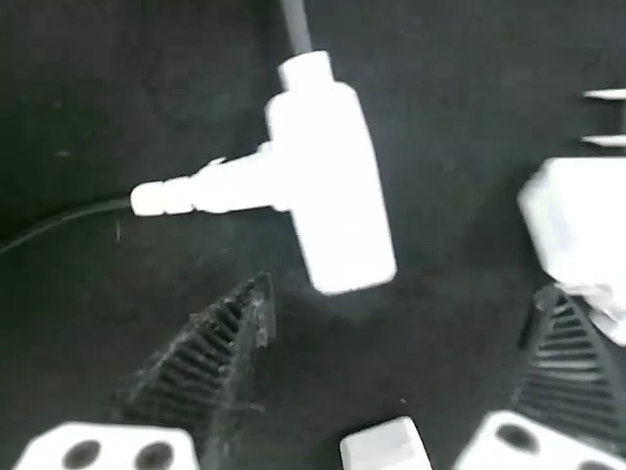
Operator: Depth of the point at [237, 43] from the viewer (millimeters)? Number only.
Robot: 115
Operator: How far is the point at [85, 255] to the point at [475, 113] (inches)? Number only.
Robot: 4.8
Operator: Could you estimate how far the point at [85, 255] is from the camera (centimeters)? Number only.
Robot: 13.5
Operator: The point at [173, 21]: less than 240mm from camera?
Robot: Yes.
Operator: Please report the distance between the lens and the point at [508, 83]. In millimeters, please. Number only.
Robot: 124
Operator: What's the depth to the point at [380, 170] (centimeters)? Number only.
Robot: 13.1
